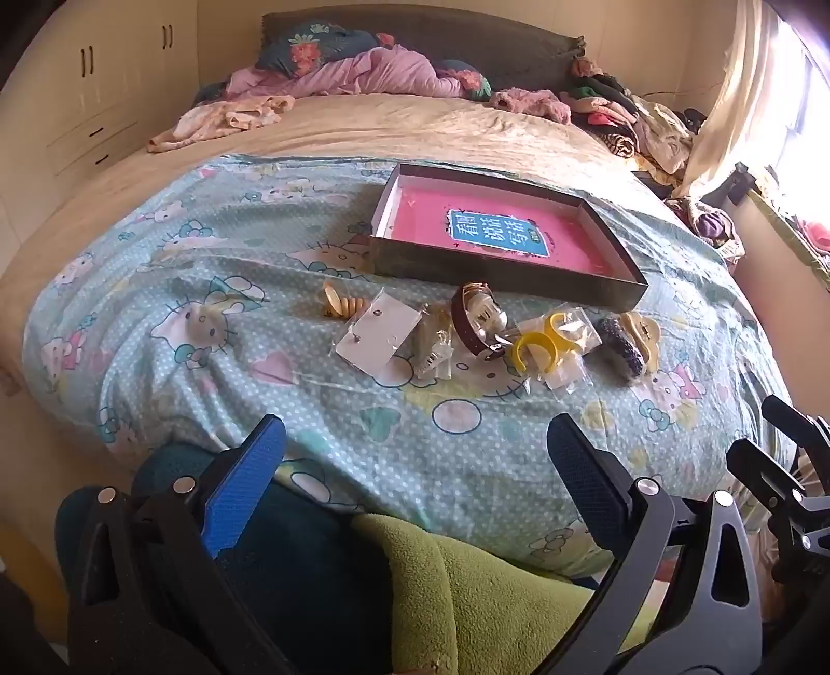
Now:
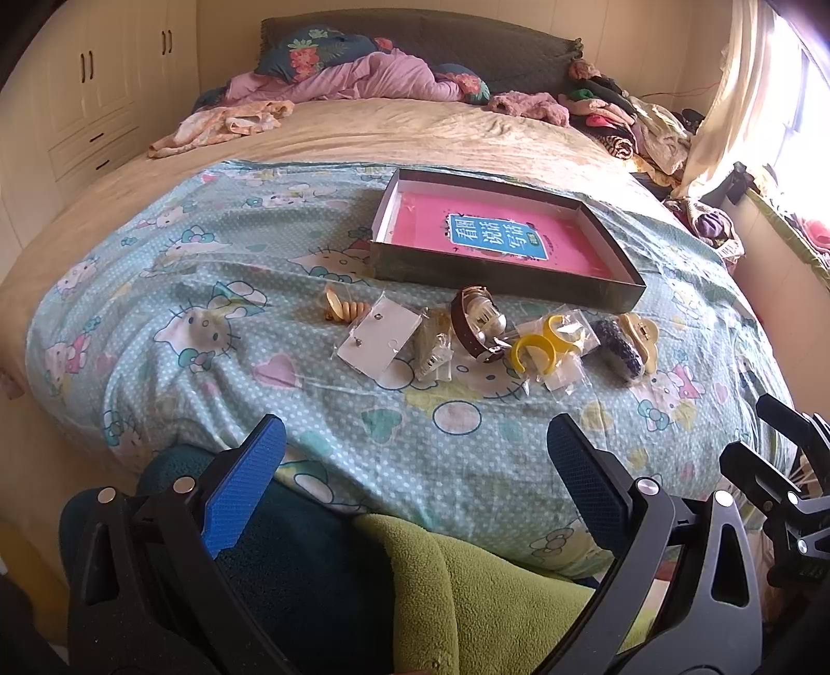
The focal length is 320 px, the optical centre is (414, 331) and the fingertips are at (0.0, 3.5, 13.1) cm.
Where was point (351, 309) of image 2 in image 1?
[350, 305]
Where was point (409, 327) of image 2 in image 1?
[408, 323]
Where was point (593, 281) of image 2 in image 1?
[594, 279]
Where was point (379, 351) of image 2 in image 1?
[378, 348]
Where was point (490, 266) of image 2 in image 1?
[491, 262]
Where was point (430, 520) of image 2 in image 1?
[429, 520]
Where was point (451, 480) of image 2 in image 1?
[450, 479]
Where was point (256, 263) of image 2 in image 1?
[254, 258]
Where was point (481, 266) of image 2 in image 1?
[482, 262]
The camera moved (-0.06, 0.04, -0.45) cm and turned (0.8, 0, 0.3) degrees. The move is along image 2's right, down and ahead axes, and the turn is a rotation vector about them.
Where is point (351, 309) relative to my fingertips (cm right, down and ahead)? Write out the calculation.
In image 1: (350, 305)
Lens distortion: small
Corrected for the turn = (350, 305) rotated by (-0.8, 0, -0.3) degrees = (350, 310)
Disparity in x = 350 - 351 = -1 px, too small to triangulate
Estimated depth: about 26.7 cm
Right of the camera = (x - centre x) * depth / focal length = (351 - 414) * 26.7 / 320 = -5.3 cm
Down from the camera = (y - centre y) * depth / focal length = (309 - 331) * 26.7 / 320 = -1.8 cm
From the fingertips = (right, down, depth) - fingertips = (-5.3, -1.8, 26.7) - (0.0, 3.5, 13.1) = (-5.3, -5.3, 13.6) cm
Would closing now pinch that exact spot? no
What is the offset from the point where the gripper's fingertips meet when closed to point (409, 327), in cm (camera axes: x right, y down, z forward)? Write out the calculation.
In image 1: (408, 323)
Lens distortion: small
Corrected for the turn = (408, 323) rotated by (-0.8, 0, -0.3) degrees = (408, 328)
Disparity in x = 408 - 409 = -1 px, too small to triangulate
Estimated depth: about 25.3 cm
Right of the camera = (x - centre x) * depth / focal length = (409 - 414) * 25.3 / 320 = -0.4 cm
Down from the camera = (y - centre y) * depth / focal length = (327 - 331) * 25.3 / 320 = -0.3 cm
From the fingertips = (right, down, depth) - fingertips = (-0.4, -0.3, 25.3) - (0.0, 3.5, 13.1) = (-0.4, -3.8, 12.2) cm
Would closing now pinch that exact spot? no
